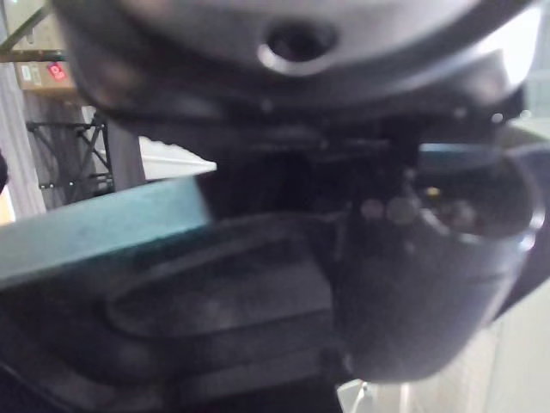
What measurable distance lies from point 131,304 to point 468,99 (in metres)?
0.100

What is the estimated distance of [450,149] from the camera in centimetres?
6.5

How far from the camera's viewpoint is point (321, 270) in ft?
0.269

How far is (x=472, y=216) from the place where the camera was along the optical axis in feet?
0.210

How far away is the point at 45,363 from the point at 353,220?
104 mm

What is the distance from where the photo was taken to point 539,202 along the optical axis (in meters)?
0.075

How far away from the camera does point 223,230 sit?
0.070m

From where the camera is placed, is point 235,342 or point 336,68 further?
point 235,342

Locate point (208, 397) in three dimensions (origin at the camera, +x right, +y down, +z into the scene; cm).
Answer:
(-3.2, 7.3, 10.7)

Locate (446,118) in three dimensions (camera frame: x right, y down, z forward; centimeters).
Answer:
(3.3, -2.1, 5.3)

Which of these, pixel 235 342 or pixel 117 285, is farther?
pixel 235 342

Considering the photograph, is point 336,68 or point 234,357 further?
point 234,357

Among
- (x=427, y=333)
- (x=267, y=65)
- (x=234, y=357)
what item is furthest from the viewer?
(x=234, y=357)

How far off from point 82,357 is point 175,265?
2.04 inches

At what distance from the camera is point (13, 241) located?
2.92 inches

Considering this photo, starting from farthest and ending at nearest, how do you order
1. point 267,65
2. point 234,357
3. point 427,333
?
point 234,357 > point 427,333 > point 267,65

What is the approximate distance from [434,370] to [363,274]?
0.049 metres

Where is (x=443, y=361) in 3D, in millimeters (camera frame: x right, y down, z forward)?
(55, 49, 90)

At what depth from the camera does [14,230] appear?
0.079 m

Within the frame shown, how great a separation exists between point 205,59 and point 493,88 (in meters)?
0.053

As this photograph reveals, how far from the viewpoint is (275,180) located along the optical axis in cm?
6.9

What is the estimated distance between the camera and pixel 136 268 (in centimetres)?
6.7
